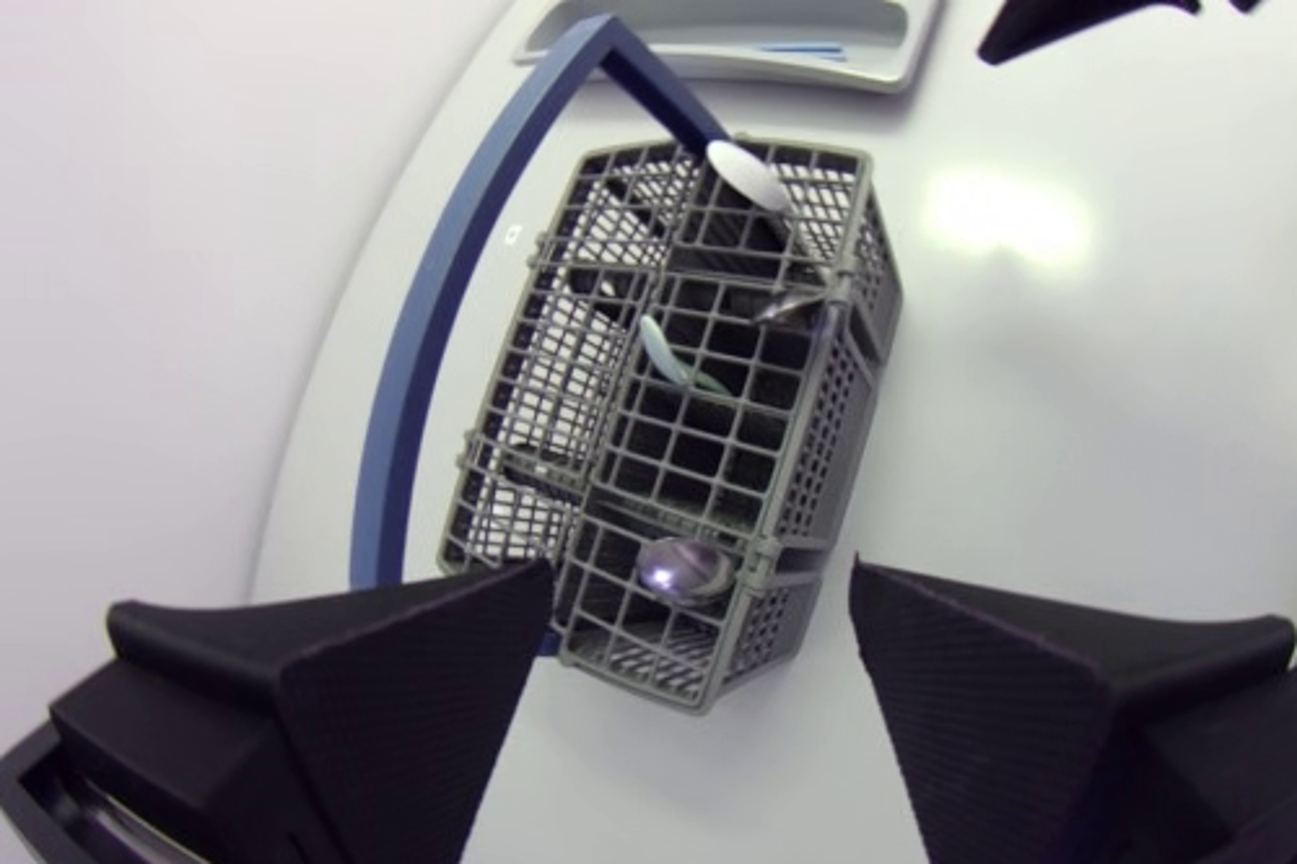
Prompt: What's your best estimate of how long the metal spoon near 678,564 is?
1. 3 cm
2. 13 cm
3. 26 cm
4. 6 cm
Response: 1. 3 cm

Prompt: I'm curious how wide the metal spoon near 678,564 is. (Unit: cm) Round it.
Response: 2 cm

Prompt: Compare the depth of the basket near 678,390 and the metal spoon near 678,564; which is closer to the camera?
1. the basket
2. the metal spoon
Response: 2. the metal spoon

